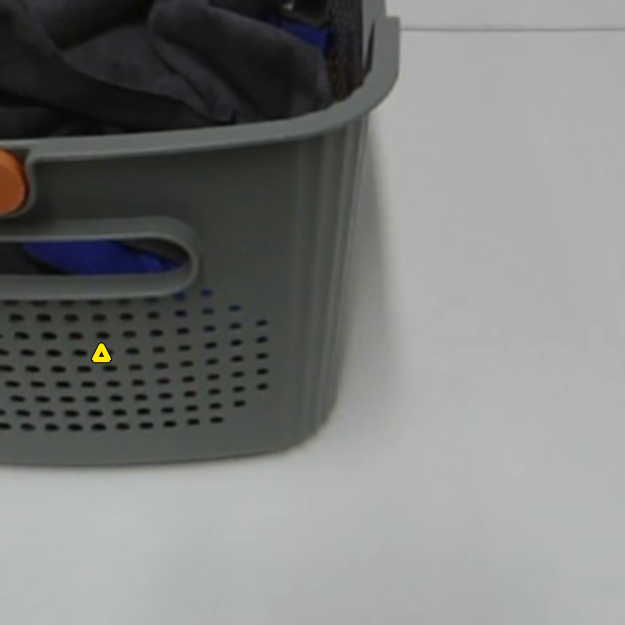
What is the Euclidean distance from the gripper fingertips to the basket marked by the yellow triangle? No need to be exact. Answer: Around 26 cm to the basket marked by the yellow triangle.
